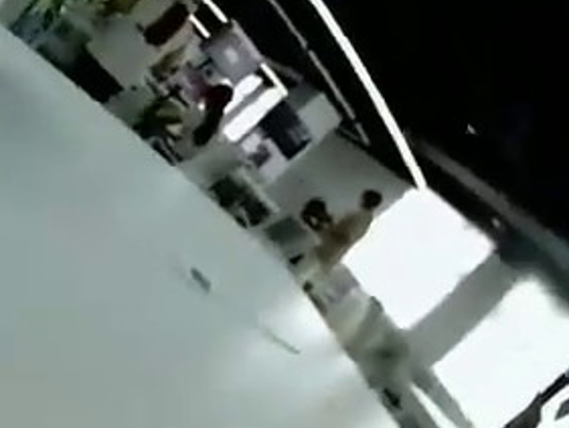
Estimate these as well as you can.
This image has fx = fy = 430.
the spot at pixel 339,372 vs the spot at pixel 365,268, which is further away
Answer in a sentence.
Of the spot at pixel 339,372 and the spot at pixel 365,268, the one sitting further away is the spot at pixel 365,268.
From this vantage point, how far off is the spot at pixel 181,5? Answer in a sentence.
The distance from the camera to the spot at pixel 181,5 is 2.35 meters.
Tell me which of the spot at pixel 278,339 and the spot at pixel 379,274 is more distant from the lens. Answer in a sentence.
Of the spot at pixel 278,339 and the spot at pixel 379,274, the one farther from the camera is the spot at pixel 379,274.
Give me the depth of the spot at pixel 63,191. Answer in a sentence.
The spot at pixel 63,191 is at a depth of 0.40 meters.
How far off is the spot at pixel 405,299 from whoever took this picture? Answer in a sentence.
The range from the camera to the spot at pixel 405,299 is 5.00 meters.
